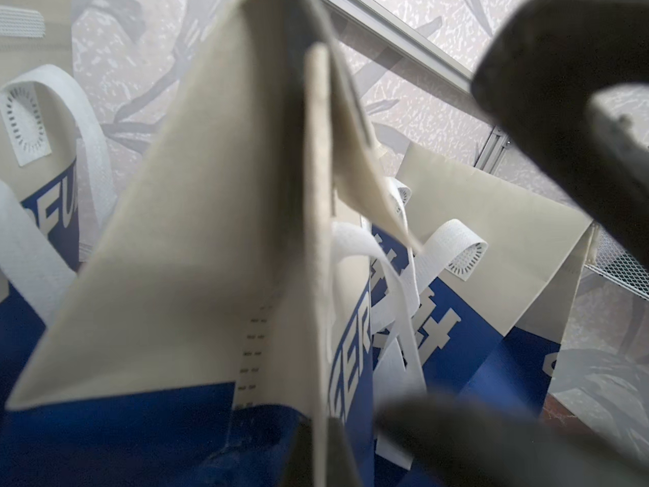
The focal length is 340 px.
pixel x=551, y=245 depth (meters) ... 0.20
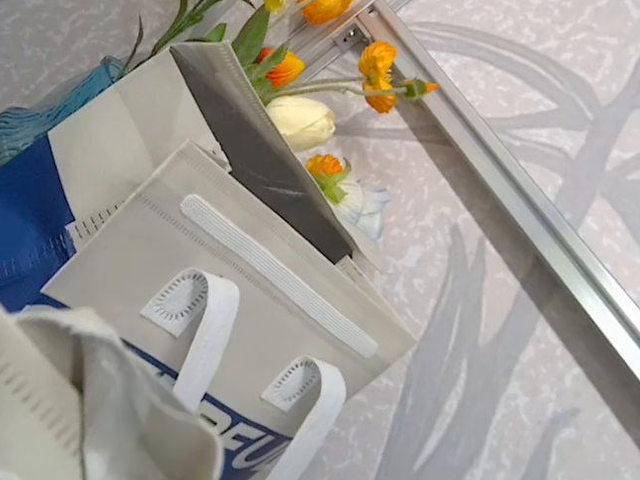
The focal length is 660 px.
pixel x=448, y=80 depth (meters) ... 0.63
